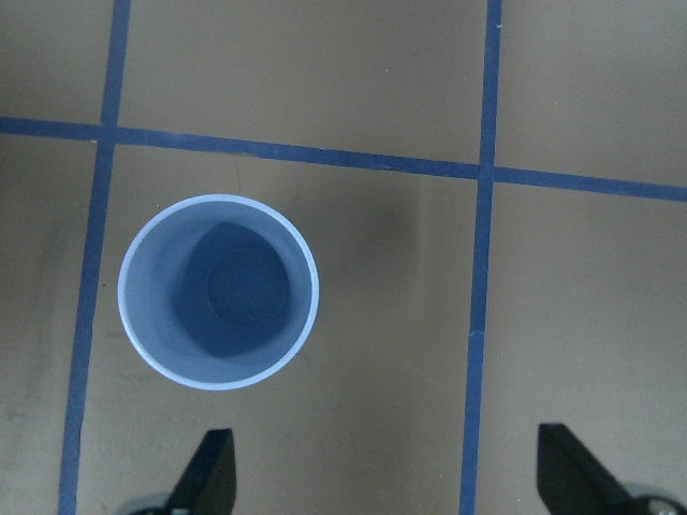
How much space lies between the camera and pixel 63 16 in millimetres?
295

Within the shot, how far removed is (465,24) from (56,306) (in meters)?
0.304

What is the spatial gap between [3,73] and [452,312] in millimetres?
304

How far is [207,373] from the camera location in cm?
20.6

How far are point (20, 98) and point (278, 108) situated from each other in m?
0.151

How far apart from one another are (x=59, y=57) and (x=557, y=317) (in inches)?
13.53

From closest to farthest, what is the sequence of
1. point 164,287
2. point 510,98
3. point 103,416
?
point 164,287 → point 103,416 → point 510,98

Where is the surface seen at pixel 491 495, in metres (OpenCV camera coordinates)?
(0.087, 0.148, 0.304)

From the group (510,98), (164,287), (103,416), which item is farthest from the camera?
(510,98)

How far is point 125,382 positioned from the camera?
28.8cm

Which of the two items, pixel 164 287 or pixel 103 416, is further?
pixel 103 416

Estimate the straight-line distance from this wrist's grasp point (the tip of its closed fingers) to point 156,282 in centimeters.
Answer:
13.2

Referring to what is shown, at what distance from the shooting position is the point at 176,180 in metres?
0.297

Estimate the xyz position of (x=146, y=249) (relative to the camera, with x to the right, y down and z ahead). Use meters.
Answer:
(-0.085, -0.002, 0.206)

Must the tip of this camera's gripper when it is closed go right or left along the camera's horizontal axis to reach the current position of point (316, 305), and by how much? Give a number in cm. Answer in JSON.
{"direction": "left", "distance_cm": 2.5}

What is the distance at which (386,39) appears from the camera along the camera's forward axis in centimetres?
31.3

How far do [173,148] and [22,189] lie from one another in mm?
90

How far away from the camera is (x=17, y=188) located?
0.944 feet

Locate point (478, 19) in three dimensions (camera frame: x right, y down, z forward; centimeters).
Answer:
(8.3, -15.1, 31.9)

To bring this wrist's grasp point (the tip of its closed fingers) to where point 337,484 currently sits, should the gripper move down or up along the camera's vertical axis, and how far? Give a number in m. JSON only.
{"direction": "down", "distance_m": 0.078}

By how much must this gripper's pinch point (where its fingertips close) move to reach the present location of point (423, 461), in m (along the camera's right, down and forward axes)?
(0.034, 0.066, 0.142)

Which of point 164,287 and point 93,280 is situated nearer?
point 164,287

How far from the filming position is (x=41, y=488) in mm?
280

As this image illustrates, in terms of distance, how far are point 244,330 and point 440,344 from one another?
0.120m

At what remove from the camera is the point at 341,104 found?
1.013 ft

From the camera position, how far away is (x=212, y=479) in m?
0.120

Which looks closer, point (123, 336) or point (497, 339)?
point (123, 336)
